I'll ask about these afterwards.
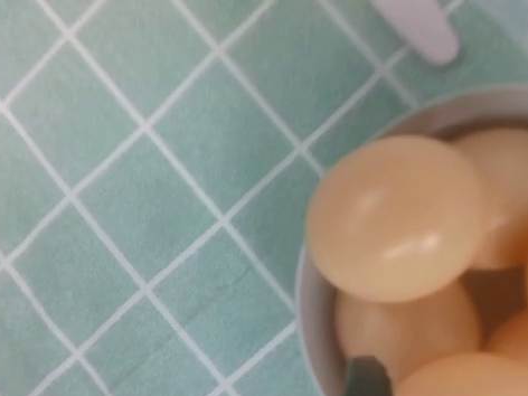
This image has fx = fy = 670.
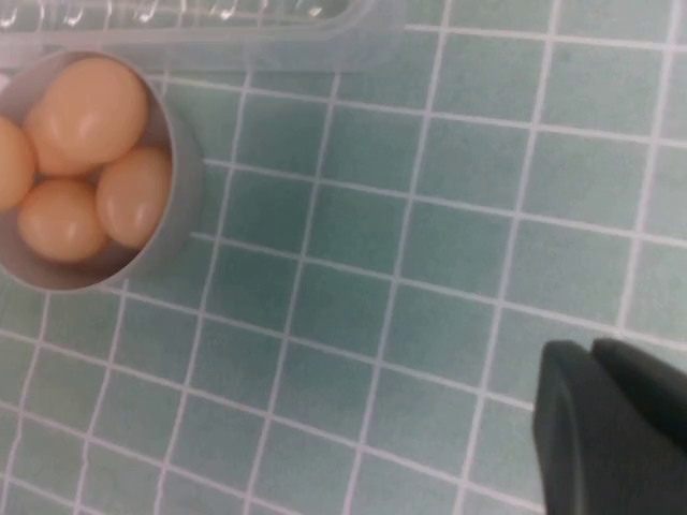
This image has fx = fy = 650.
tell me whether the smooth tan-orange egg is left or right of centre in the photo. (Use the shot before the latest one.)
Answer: right
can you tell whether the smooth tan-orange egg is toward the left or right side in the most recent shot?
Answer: left
